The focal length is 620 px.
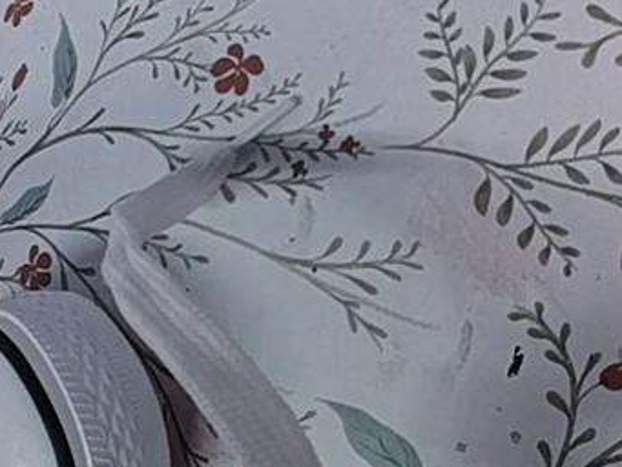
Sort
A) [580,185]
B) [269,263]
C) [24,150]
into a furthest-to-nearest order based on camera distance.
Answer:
[24,150] > [269,263] > [580,185]

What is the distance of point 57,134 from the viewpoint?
0.177 metres

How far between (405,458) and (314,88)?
84 mm

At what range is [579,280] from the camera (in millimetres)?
111

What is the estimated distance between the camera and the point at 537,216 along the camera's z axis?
115mm

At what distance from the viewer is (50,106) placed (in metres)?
0.180

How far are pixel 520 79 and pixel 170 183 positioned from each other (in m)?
0.088

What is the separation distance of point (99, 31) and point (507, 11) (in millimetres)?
118

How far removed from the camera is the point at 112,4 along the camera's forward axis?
0.563ft

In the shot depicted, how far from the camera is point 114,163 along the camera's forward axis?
0.165 metres

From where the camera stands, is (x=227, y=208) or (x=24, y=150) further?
(x=24, y=150)

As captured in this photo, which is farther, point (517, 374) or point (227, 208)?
point (227, 208)

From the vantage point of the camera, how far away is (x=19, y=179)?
0.605ft

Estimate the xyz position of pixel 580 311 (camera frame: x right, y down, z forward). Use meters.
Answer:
(0.051, 0.015, 0.110)

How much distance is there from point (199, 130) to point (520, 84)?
0.078 metres

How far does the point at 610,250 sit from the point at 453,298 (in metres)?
0.032

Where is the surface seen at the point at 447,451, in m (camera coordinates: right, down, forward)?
(0.028, 0.044, 0.119)

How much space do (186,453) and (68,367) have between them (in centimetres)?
4.4

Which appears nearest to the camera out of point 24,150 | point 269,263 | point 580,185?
point 580,185

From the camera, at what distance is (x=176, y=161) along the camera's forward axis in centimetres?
15.5

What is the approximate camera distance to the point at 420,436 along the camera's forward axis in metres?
0.122

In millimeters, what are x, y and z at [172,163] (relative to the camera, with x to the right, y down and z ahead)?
(-35, -18, 156)
